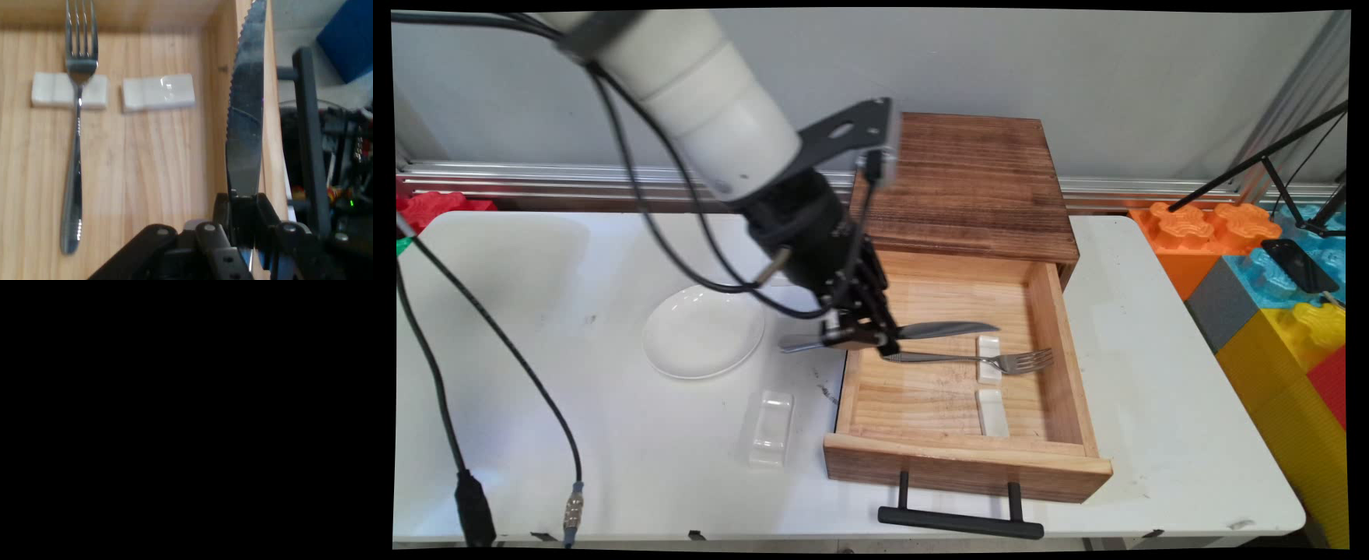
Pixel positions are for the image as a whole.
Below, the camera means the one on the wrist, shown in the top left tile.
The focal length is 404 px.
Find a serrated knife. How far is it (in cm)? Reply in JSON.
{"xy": [246, 117], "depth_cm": 17.6}
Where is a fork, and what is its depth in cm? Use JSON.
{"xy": [78, 130], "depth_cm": 41.2}
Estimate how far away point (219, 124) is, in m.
0.419
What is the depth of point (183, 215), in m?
0.403
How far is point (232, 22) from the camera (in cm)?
37.9
